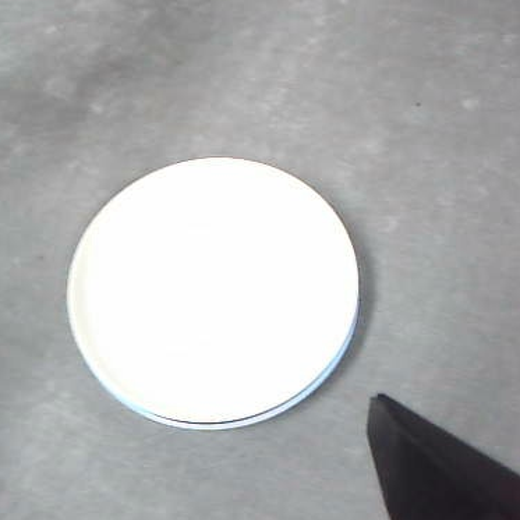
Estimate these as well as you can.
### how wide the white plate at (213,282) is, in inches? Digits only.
8.2

